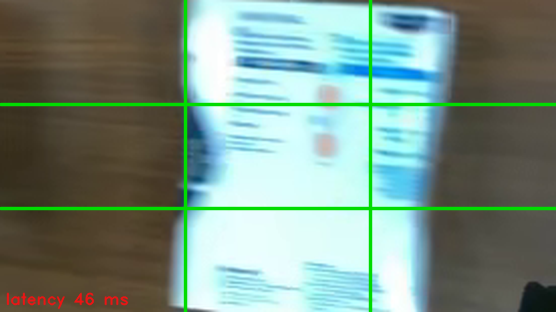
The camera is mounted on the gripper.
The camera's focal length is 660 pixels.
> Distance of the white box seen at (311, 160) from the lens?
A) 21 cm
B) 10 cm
A
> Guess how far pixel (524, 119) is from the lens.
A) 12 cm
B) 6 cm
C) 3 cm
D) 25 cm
D
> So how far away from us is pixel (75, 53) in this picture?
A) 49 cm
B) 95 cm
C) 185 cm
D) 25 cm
D
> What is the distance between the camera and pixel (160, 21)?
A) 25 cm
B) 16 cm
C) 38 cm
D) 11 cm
A
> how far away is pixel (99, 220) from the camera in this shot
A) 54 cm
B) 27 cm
B
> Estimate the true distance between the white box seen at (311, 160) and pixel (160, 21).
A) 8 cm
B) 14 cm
A
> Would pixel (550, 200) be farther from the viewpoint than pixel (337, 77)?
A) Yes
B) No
A
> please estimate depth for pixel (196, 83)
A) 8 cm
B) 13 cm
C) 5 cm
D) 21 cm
D
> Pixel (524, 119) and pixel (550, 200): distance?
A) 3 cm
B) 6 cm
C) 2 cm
A
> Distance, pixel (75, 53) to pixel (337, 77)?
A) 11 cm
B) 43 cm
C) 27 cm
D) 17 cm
A
